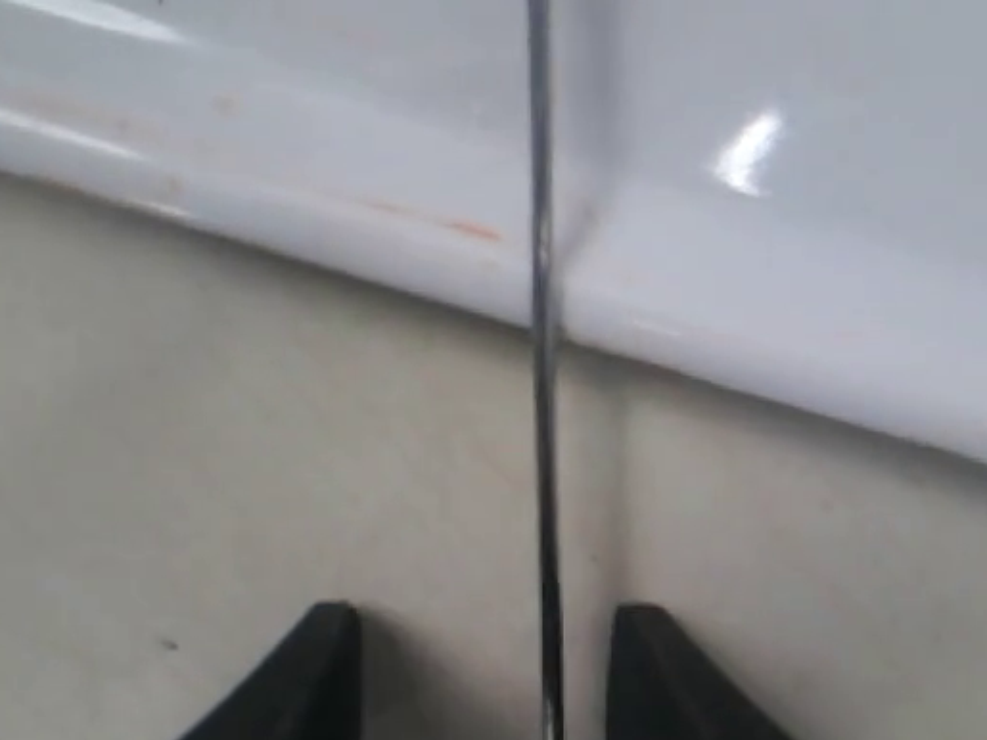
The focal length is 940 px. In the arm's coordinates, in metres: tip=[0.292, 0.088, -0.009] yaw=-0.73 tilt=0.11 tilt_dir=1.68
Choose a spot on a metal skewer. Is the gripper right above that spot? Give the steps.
Metal skewer: at (545, 317)
Spot straight below the gripper: (491, 656)
Error right in the image: about 0.005 m
Error up in the image: about 0.046 m
Image right, in the arm's axes = (cos(yaw), sin(yaw)) = (cos(-0.73), sin(-0.73)) = (0.745, -0.667)
Image up, in the arm's axes = (-sin(yaw), cos(yaw)) = (0.667, 0.745)
Move = error right * image right + error up * image up = 0.005 * (0.745, -0.667) + 0.046 * (0.667, 0.745) = (0.034, 0.031) m
New position = tip + move = (0.292, 0.088) + (0.034, 0.031) = (0.326, 0.119) m
Length of the move = sqrt(0.034^2 + 0.031^2) = 0.046 m
Lined up (within 0.02 m)? 0.046 >= 0.02, so no
